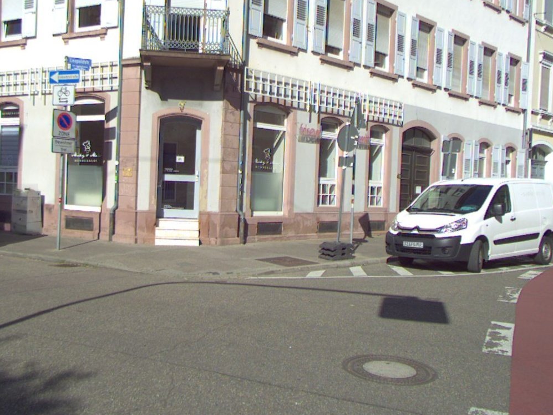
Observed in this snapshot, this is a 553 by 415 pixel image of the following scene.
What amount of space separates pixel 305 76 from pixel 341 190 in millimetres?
3510

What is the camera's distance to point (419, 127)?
1990cm

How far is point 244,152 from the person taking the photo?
13.8 meters

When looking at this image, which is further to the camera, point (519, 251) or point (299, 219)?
point (299, 219)

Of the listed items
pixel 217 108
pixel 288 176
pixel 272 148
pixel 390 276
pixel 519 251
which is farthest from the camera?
pixel 272 148

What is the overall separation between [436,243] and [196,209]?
5.67 metres

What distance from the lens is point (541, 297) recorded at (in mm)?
8489

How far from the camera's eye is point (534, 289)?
9.16 m

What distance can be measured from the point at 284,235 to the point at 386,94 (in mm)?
5984

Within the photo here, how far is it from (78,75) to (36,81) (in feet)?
4.87

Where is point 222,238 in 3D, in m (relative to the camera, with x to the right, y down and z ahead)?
(-1.31, 0.72, 13.24)

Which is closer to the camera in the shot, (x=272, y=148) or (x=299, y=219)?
(x=299, y=219)

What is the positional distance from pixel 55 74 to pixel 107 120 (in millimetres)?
1762

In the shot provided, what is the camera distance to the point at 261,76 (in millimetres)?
13935

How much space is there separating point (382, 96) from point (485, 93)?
22.1 ft

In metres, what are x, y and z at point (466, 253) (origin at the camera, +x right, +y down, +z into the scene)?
(3.56, 0.83, 10.98)

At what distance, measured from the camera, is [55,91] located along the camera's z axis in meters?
11.7

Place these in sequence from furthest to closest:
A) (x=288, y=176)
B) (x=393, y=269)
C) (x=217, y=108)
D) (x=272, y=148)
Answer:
(x=272, y=148)
(x=288, y=176)
(x=217, y=108)
(x=393, y=269)

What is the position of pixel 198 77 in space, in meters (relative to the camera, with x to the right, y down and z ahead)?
(-1.87, -3.00, 13.02)

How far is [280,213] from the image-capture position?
49.3ft

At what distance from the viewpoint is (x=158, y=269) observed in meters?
10.1

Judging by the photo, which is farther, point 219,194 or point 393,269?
point 219,194

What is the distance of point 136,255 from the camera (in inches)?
443
